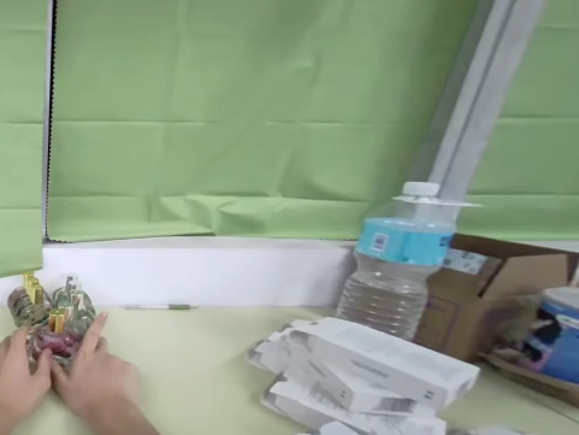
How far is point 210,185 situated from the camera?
0.79 metres

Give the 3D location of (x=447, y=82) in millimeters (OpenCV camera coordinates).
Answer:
(231, -306, 924)

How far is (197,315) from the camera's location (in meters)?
0.71

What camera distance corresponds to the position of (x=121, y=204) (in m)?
0.71

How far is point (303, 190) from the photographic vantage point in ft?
2.98

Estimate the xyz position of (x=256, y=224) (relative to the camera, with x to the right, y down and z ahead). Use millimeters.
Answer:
(-46, 18, 881)

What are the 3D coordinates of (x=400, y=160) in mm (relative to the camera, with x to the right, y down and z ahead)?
(181, -144, 981)

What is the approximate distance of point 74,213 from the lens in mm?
659

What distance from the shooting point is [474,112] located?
93.0cm

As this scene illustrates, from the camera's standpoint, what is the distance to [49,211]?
2.044 ft

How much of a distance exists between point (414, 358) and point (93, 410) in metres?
0.35

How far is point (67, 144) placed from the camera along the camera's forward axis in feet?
1.92

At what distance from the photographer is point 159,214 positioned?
75.7cm

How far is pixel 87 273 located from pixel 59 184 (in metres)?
0.22
